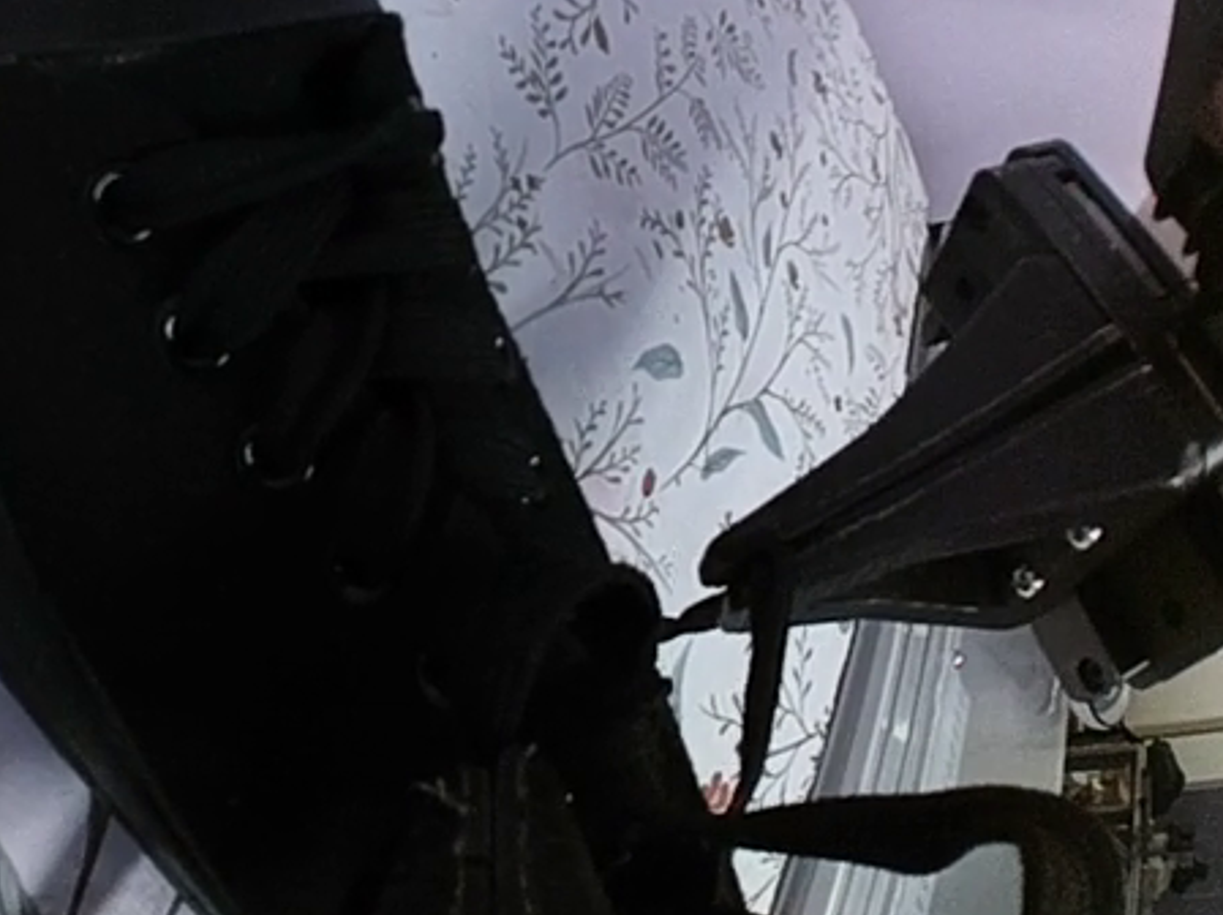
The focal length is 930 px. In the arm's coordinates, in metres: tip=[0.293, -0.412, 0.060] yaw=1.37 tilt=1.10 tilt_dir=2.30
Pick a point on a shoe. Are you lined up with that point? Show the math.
Shoe: pixel (235, 491)
Spot straight below the gripper: (399, 778)
Error right in the picture ≈ -0.023 m
Error up in the picture ≈ 0.033 m
Picture right, in the arm's axes = (cos(yaw), sin(yaw)) = (cos(1.37), sin(1.37)) = (0.199, 0.980)
Picture up, in the arm's axes = (-sin(yaw), cos(yaw)) = (-0.980, 0.199)
Move = error right × picture right + error up × picture up = -0.023 × (0.199, 0.980) + 0.033 × (-0.980, 0.199) = (-0.037, -0.016) m
Target = tip + move = (0.293, -0.412) + (-0.037, -0.016) = (0.256, -0.428) m
Distance to move = √((-0.037)² + (-0.016)²) = 0.040 m
Lined up (within 0.02 m)? 0.040 ≥ 0.02, so no
